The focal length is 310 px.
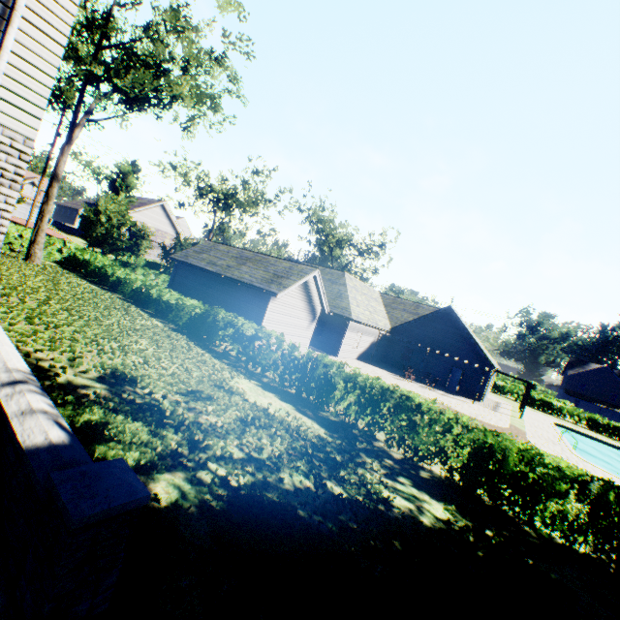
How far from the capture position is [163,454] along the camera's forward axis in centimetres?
412

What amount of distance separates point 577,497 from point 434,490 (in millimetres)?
3441

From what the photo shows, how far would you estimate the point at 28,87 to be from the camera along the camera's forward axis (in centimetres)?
461

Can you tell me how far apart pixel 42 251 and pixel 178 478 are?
2448 centimetres

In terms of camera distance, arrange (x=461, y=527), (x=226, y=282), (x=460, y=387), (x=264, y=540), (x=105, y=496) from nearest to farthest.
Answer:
(x=105, y=496)
(x=264, y=540)
(x=461, y=527)
(x=226, y=282)
(x=460, y=387)

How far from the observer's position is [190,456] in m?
4.38

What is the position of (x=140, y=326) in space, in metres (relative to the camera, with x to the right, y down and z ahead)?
(-6.68, 0.67, 12.26)

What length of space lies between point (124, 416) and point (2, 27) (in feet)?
18.6

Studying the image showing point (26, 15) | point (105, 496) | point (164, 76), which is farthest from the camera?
point (164, 76)

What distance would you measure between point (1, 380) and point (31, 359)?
9.63 ft

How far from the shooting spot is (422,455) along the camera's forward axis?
8734 mm

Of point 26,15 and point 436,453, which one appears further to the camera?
point 436,453

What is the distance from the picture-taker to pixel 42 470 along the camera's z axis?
7.18 ft

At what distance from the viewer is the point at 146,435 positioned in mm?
4246

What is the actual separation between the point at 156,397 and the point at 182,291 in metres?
17.3

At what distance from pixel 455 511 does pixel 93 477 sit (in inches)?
313

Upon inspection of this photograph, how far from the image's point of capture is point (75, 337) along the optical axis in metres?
6.93

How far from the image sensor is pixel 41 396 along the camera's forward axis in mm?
2994

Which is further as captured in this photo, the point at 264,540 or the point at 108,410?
the point at 108,410

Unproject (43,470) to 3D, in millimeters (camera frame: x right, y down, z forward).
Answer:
(-1883, 1131, 2188)

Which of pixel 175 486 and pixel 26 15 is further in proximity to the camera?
pixel 26 15

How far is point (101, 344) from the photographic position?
736 cm

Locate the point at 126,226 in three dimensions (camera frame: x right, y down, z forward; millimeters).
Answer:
(-26260, -11987, 44344)
